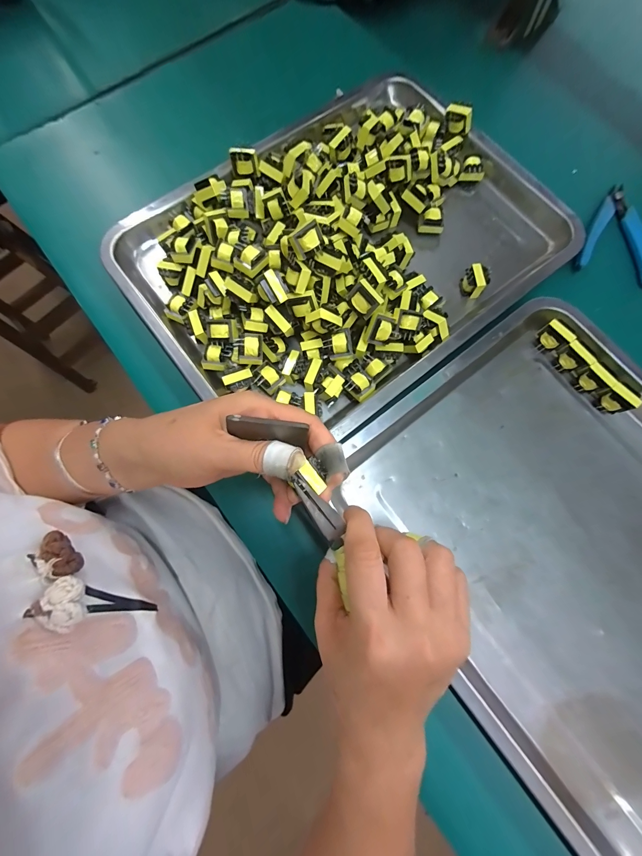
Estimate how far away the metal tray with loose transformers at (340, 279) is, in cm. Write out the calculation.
Edge pixels: (187, 379), (488, 138)
True span ~ 35.4 cm
Apparent span = sqrt((488 - 187)**2 + (379 - 138)**2) = 386 px
Focal length ~ 320 px
Distance from the camera = focal length * true span / apparent span = 320 * 35.4 / 386 = 29.3 cm
